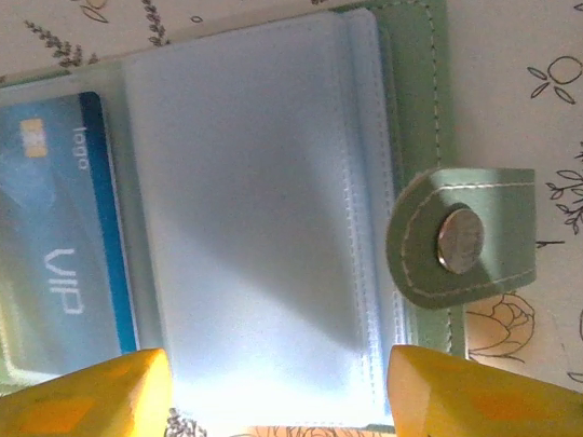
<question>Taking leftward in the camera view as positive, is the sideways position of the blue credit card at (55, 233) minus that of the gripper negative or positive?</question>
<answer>positive</answer>
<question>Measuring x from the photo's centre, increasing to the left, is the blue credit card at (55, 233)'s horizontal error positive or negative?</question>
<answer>positive</answer>
